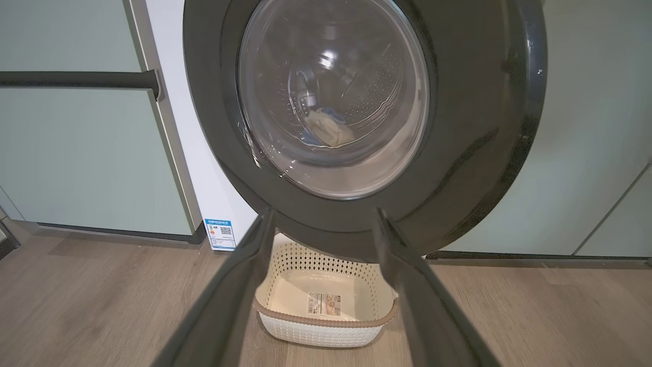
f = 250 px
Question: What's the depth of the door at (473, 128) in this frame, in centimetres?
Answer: 22.8 centimetres

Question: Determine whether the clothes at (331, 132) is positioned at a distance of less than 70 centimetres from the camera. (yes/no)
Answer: yes

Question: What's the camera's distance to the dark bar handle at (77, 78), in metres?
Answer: 0.438 metres

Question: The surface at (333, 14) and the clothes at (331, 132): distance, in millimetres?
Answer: 199 millimetres

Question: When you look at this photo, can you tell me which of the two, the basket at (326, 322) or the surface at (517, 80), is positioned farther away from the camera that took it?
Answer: the basket at (326, 322)

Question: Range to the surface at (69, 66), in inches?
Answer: 16.4 inches

